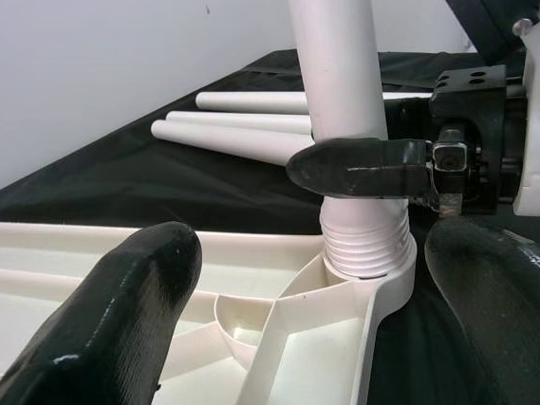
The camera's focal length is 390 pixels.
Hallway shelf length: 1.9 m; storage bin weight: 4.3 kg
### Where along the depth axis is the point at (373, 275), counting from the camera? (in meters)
0.209 m.

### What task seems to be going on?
A robot seems to be fitting a leg onto a white plastic piece of furniture.

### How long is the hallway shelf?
1.9 m

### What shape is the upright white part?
A long cylinder

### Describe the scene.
A white leg stands upright in the corner of an upturned white plastic piece, with a black robot gripper holding it. More white legs lie on a black cloth behind it, in front of a pale wall. Two dark gripper fingers show in the foreground.

